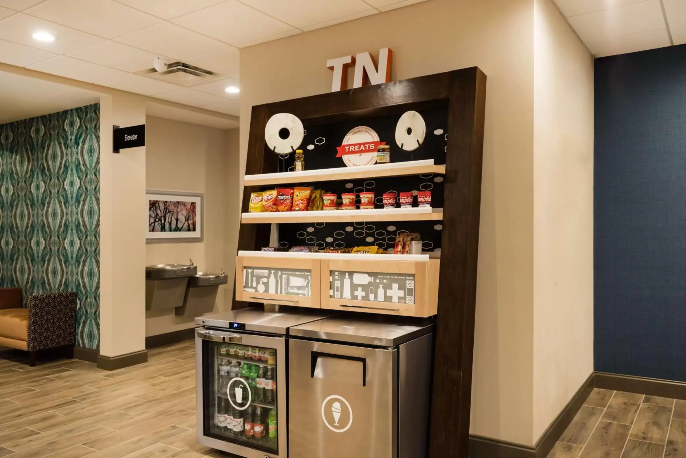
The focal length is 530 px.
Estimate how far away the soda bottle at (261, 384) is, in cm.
320.5
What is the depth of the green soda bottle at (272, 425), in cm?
314.8
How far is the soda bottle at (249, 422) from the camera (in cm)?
324.4
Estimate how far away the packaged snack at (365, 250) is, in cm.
333.4
